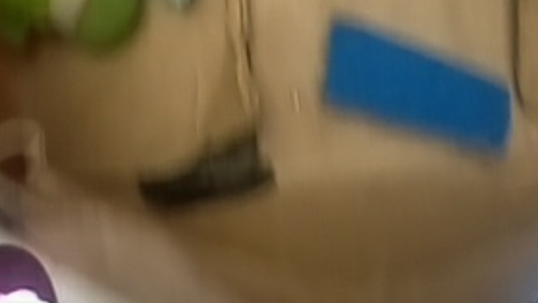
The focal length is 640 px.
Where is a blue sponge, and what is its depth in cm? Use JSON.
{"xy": [417, 87], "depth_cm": 23.5}
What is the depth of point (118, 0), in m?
0.233
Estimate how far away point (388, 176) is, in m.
0.250
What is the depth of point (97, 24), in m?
0.231
